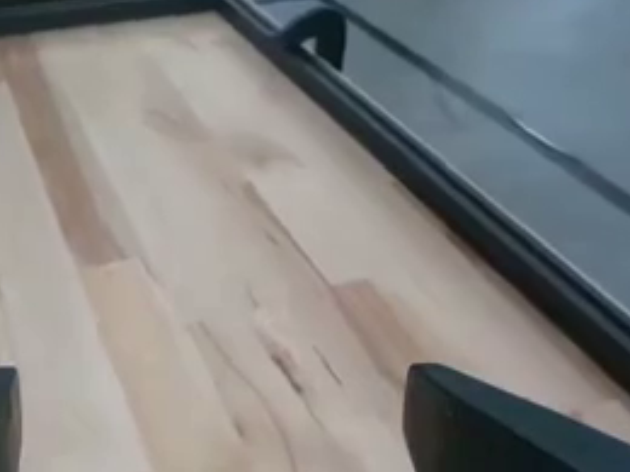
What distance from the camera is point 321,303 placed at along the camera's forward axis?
436 mm

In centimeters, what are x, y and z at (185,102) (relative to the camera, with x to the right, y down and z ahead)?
(-10.3, -10.5, 61.8)

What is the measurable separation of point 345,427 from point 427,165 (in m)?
0.23

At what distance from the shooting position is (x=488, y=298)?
45.6 cm

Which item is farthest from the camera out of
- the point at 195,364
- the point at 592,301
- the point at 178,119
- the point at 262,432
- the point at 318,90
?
the point at 318,90

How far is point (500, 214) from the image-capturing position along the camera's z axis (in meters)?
0.51

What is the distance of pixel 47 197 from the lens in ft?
1.61

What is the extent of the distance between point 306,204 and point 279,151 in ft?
0.23

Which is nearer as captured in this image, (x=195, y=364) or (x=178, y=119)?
(x=195, y=364)

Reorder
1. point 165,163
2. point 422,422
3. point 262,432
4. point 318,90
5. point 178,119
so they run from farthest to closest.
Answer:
1. point 318,90
2. point 178,119
3. point 165,163
4. point 262,432
5. point 422,422

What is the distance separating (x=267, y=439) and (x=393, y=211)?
0.687ft

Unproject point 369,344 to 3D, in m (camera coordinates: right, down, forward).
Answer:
(0.025, 0.055, 0.413)

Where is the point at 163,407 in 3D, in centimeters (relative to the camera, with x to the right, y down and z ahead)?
(-7.1, 8.0, 35.9)

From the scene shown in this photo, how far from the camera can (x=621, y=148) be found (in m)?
2.53

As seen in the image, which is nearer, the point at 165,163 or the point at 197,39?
the point at 165,163

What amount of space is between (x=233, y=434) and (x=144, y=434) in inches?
1.59

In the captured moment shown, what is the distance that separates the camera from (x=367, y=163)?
0.57 m

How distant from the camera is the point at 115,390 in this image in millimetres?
363

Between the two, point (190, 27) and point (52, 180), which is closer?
point (52, 180)

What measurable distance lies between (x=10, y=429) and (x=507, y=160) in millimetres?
2390

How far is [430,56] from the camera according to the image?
2966 millimetres

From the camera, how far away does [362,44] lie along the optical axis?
3042 millimetres

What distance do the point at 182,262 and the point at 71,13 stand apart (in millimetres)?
394
